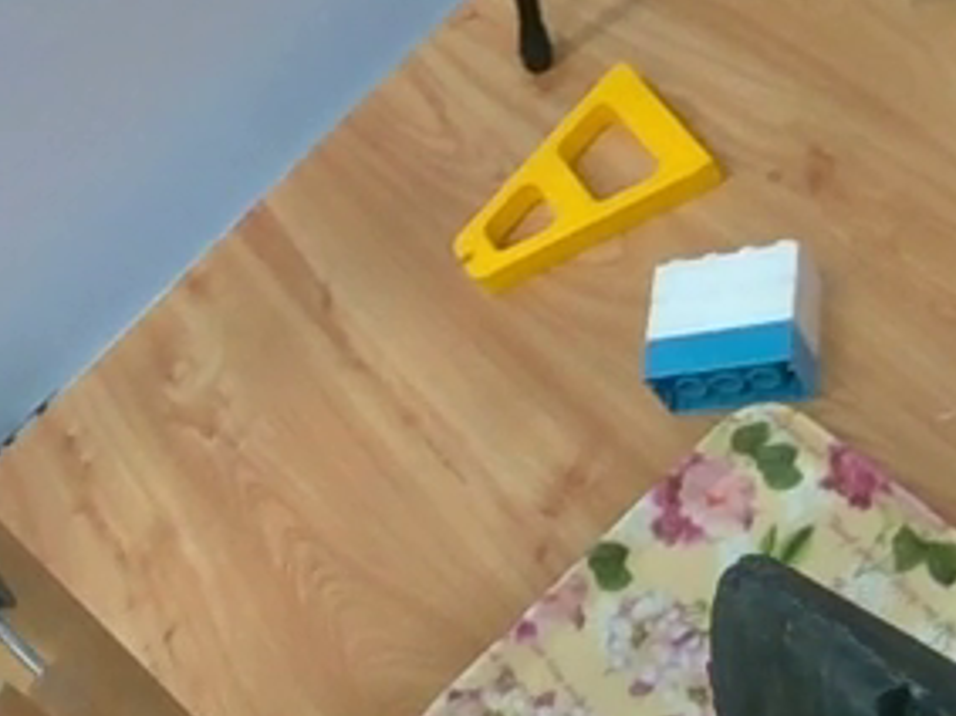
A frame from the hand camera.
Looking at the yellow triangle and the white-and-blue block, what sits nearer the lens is the white-and-blue block.
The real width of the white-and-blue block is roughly 7.2 cm.
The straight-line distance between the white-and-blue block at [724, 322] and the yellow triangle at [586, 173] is 15.9 cm.
